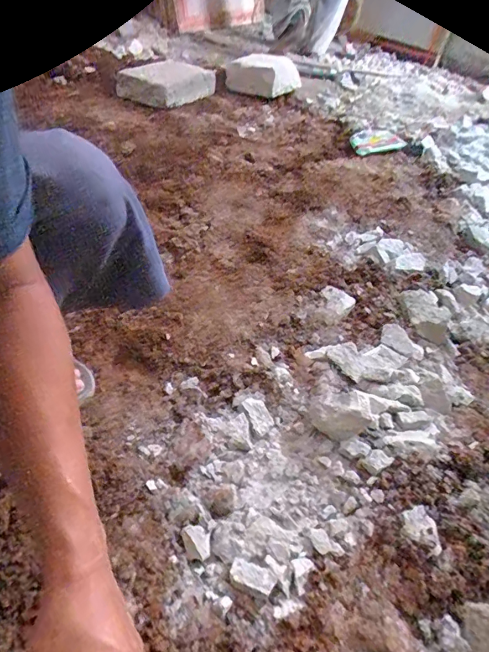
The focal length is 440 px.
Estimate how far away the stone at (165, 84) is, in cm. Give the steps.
Endpoints: (115, 83), (216, 83)
Physical size ≈ 34.0 cm
Size in the image = 216 − 115 = 101 px
Distance from the camera = focal length × physical size / size in the image = 440 × 34.0 / 101 = 148.1 cm
